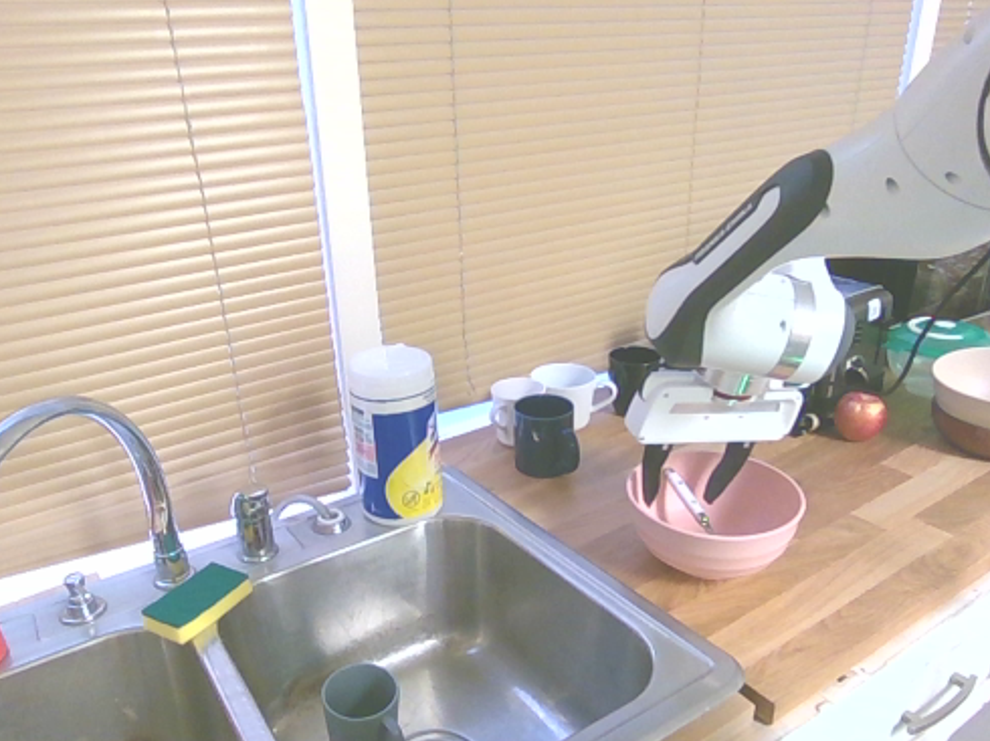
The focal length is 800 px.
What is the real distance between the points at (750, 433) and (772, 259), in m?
0.345
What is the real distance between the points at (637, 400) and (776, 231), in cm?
31.0
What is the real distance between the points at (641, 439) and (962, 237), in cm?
39.5
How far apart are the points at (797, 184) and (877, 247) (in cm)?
6.9
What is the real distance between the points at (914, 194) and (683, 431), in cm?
40.2
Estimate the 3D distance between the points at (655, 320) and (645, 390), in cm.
13.9
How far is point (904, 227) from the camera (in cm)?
51.9
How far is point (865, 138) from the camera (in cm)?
53.1
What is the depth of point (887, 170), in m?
0.509
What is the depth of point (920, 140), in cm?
48.1
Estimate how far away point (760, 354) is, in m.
0.703
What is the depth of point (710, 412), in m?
0.866
